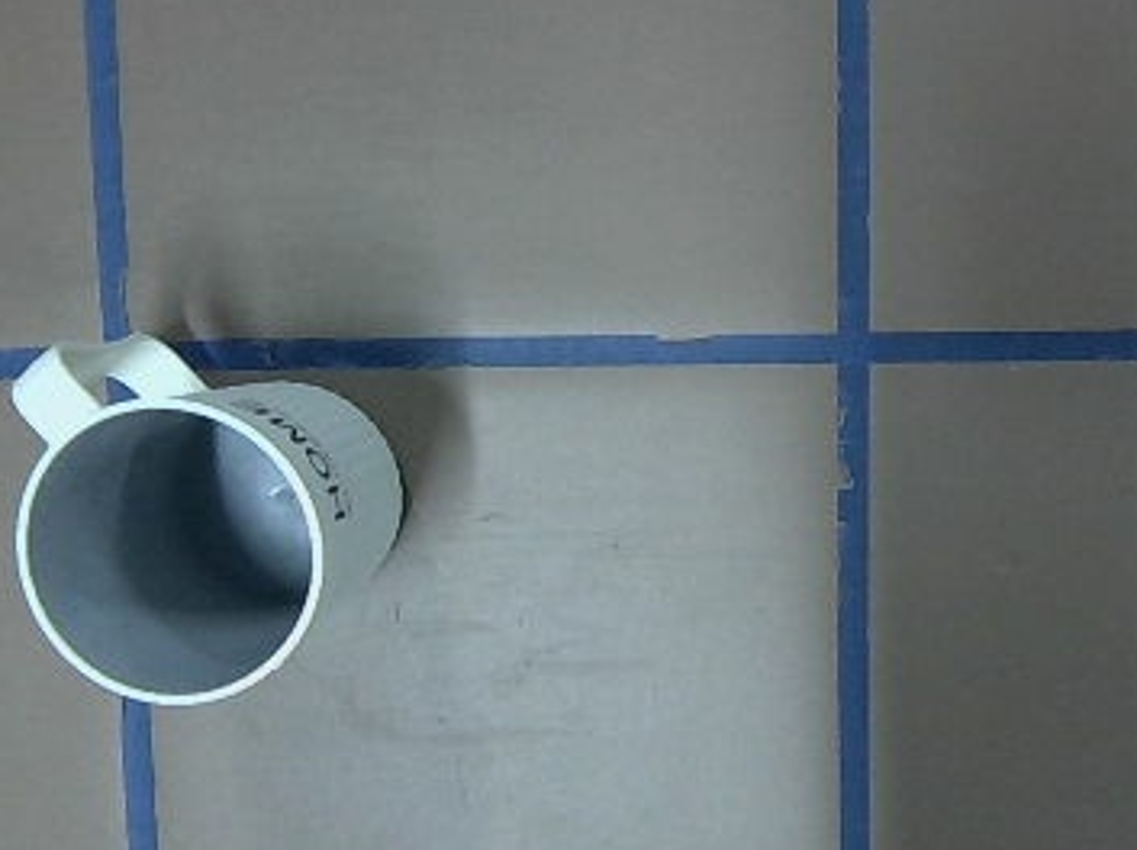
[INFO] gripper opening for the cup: 11.2 cm
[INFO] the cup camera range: 49.4 cm
